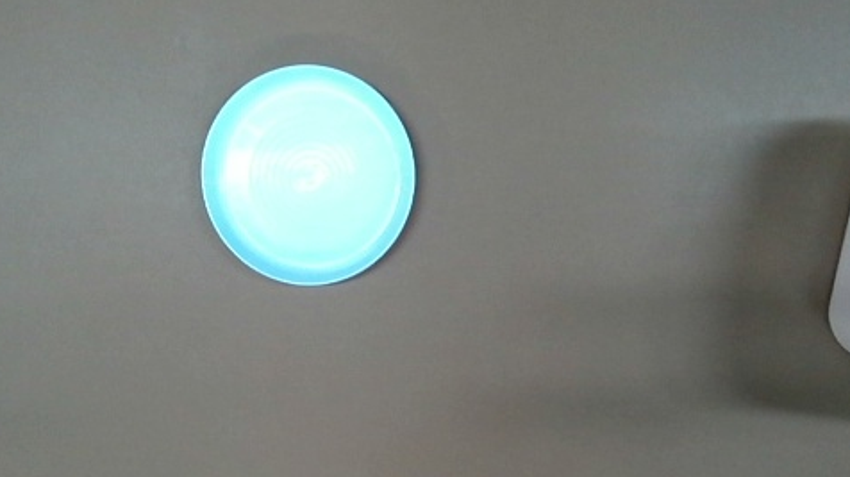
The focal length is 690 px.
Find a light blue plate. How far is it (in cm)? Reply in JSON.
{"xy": [306, 161], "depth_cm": 60.2}
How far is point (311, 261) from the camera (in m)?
0.621
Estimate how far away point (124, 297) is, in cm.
64.0
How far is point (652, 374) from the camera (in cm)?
63.4
